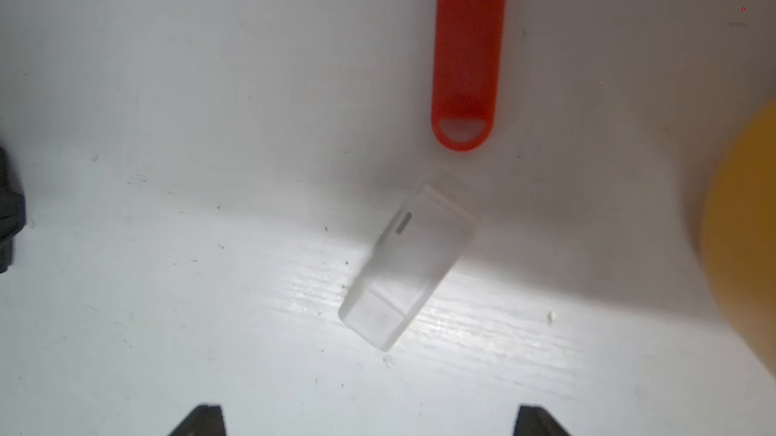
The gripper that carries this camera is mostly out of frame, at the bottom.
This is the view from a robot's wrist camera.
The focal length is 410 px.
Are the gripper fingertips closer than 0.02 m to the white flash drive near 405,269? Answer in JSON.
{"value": false}
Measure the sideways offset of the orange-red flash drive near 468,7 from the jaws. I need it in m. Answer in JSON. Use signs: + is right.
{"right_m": 0.027}
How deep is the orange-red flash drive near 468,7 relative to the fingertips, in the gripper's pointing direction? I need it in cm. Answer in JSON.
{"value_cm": 5.0}
